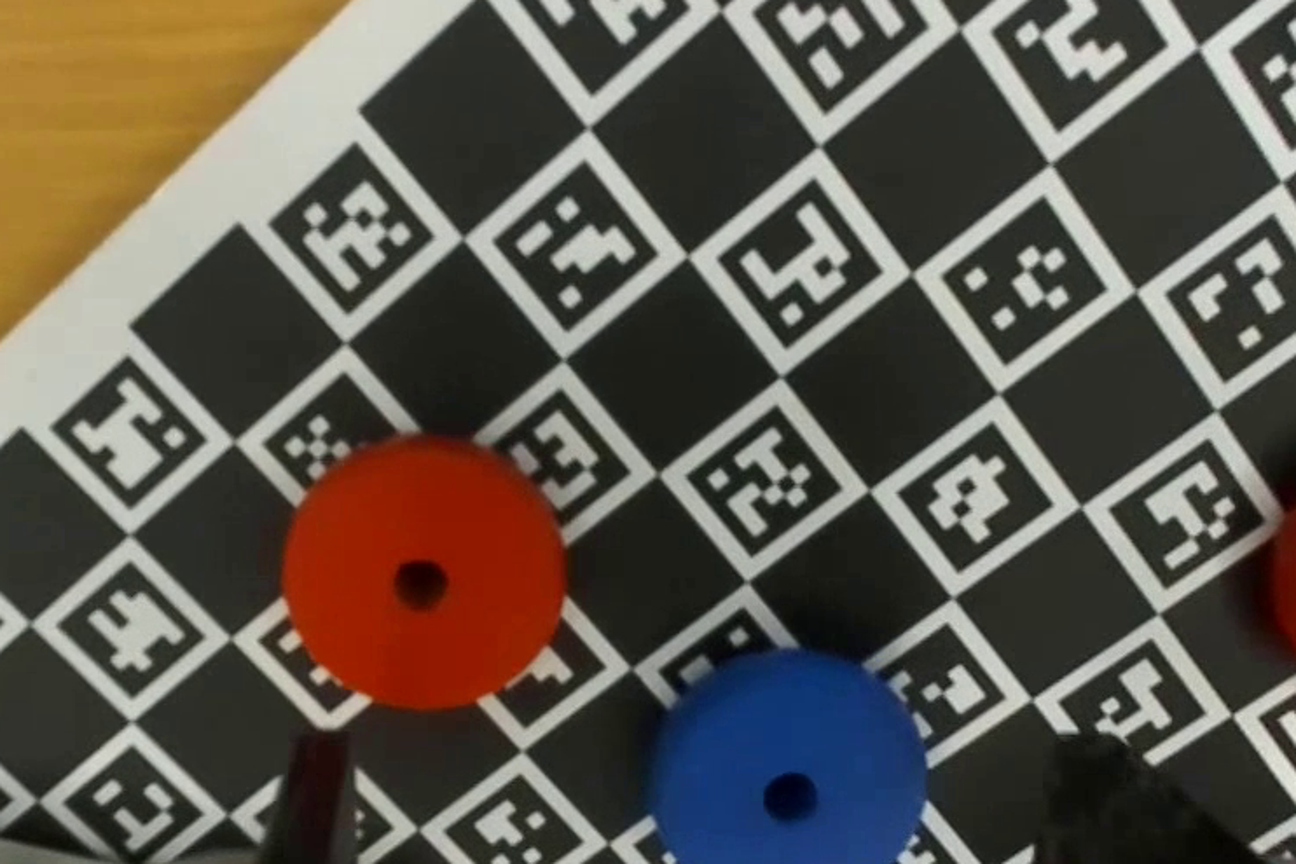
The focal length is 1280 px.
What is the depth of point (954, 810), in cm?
18.6
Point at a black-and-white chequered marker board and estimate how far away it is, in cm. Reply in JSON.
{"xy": [919, 383], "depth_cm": 16.5}
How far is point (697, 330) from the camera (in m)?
0.16
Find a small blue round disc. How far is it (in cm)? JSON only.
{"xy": [790, 779], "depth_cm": 18.0}
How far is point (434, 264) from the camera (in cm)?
16.2
